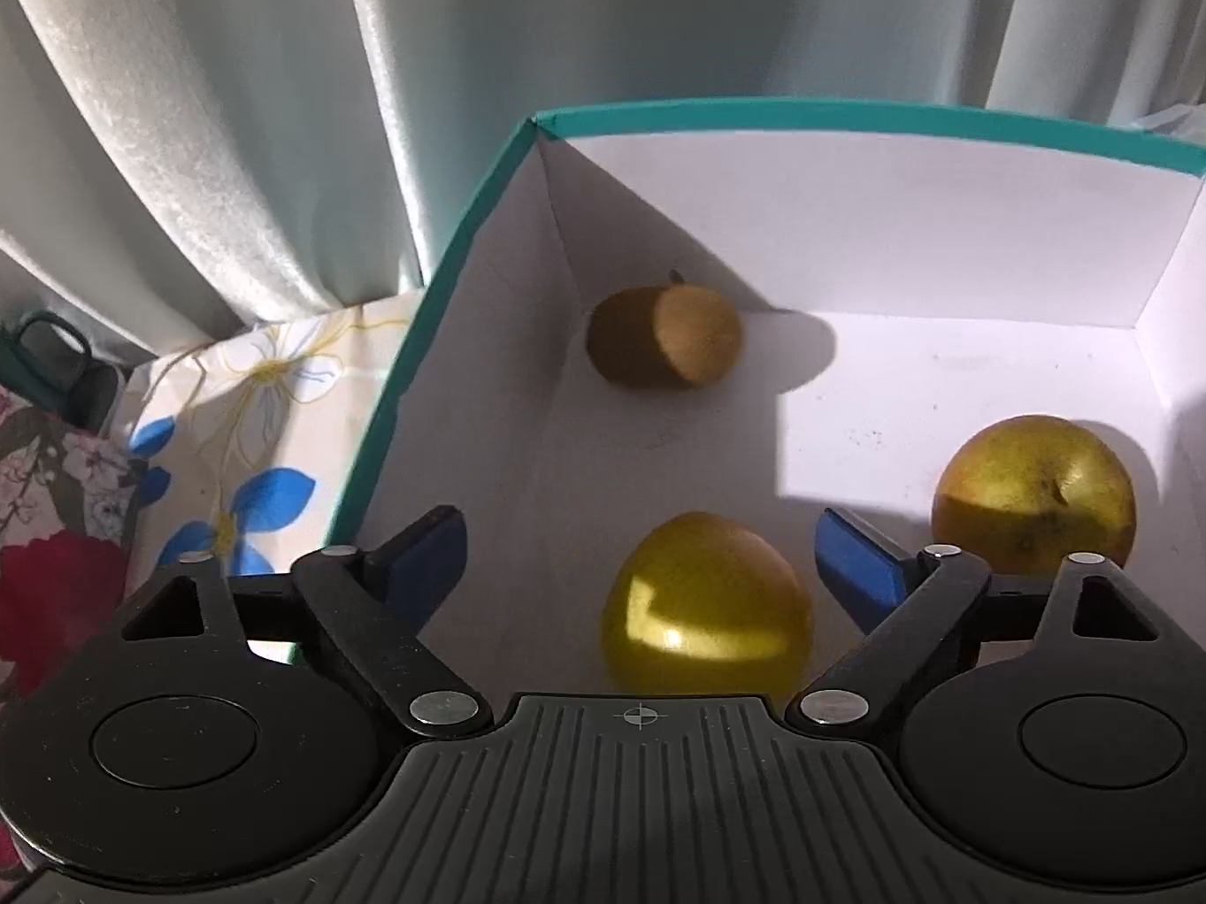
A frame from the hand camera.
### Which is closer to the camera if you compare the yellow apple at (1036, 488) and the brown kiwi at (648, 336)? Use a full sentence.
Of the brown kiwi at (648, 336) and the yellow apple at (1036, 488), the one nearer the lens is the yellow apple.

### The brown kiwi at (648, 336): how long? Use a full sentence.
Tip to tip, the brown kiwi at (648, 336) measures about 2.5 inches.

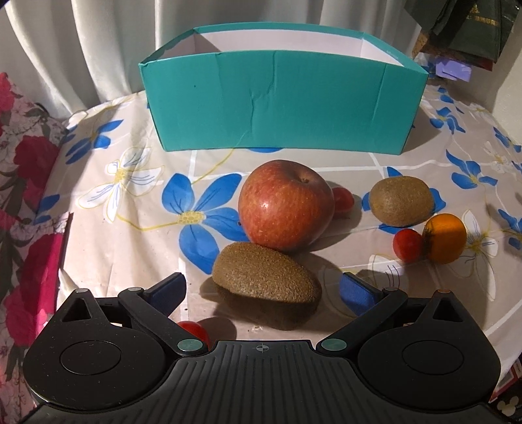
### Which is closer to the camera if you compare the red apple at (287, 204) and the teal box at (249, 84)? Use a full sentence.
Of the teal box at (249, 84) and the red apple at (287, 204), the one nearer the lens is the red apple.

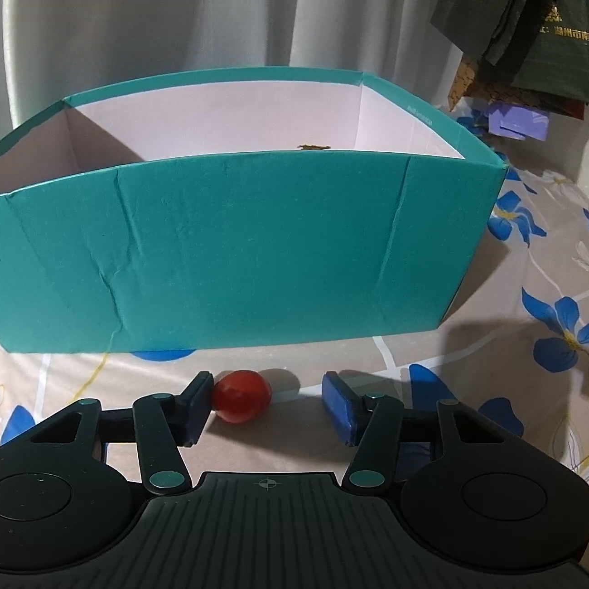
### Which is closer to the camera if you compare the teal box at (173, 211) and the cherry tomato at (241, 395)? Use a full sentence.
Of the cherry tomato at (241, 395) and the teal box at (173, 211), the one nearer the lens is the teal box.

